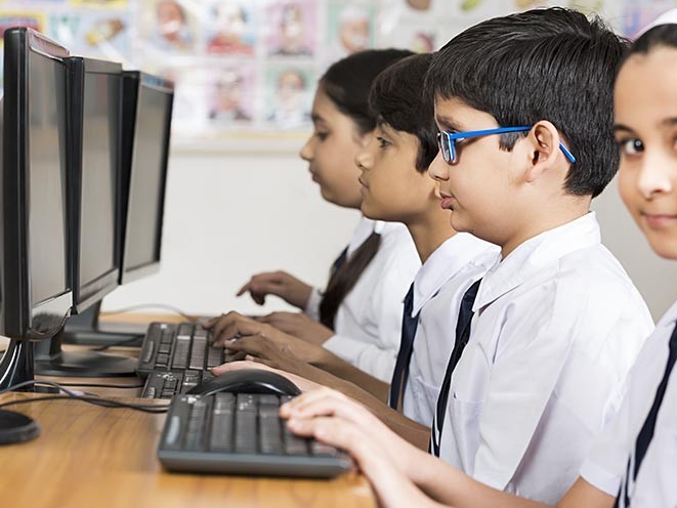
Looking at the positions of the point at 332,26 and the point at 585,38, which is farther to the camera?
the point at 332,26

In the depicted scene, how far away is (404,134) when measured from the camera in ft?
6.78

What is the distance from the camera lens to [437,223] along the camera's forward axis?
2.05 metres

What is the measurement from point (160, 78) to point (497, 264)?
3.30ft

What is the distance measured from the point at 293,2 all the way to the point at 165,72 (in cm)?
44

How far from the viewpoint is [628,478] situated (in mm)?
1053

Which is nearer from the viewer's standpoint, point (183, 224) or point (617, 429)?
point (617, 429)

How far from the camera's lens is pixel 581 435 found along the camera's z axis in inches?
52.1

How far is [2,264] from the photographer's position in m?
1.30

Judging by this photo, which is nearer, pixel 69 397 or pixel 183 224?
pixel 69 397

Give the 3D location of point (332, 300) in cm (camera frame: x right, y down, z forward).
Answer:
(-1, 11, 258)

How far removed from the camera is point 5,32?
1.30m

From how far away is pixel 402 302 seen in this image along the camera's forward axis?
7.36ft

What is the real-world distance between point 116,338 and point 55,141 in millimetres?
789

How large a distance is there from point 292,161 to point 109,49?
2.09ft

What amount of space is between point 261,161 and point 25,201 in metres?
2.22

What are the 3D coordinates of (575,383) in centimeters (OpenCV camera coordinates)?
(27, 15, 132)

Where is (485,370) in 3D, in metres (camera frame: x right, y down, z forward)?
(0.18, 0.14, 1.42)

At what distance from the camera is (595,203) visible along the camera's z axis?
3.37m

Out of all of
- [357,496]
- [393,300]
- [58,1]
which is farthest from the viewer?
[58,1]

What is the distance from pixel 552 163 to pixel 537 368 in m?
0.30

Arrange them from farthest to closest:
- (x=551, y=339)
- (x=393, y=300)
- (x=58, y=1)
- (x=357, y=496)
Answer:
(x=58, y=1) > (x=393, y=300) > (x=551, y=339) > (x=357, y=496)

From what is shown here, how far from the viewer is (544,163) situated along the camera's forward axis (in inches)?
58.3
